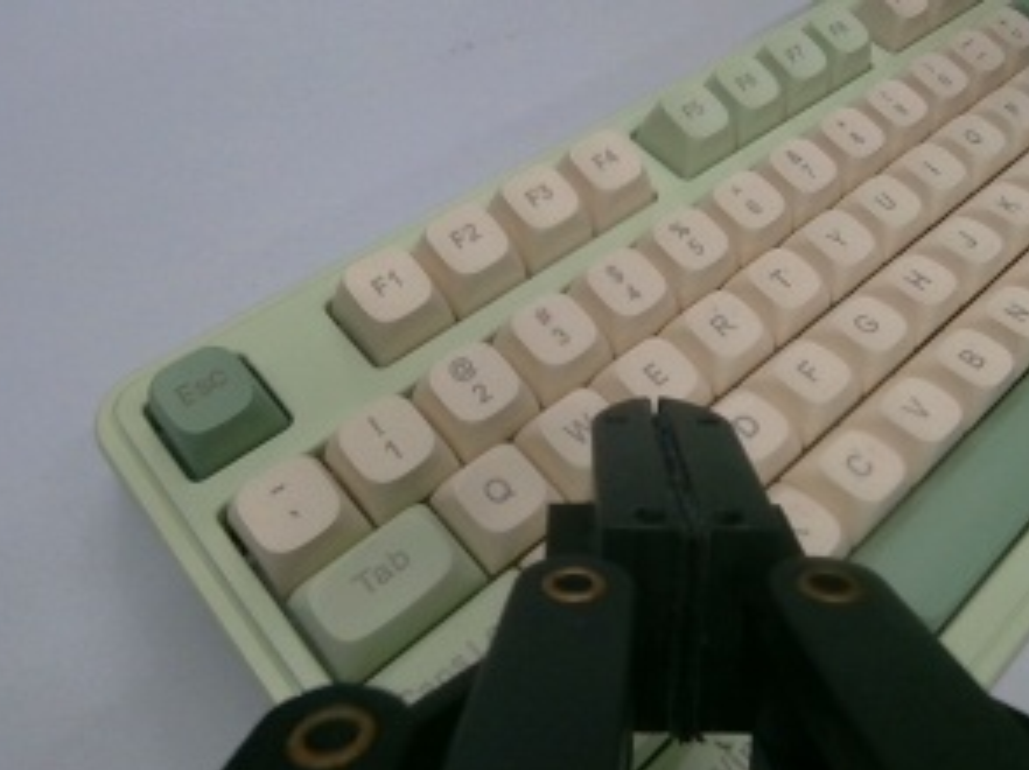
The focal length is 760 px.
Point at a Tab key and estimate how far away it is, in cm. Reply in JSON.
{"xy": [376, 579], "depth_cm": 12.0}
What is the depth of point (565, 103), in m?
0.241
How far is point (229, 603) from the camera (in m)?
0.122
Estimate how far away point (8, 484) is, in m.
0.161
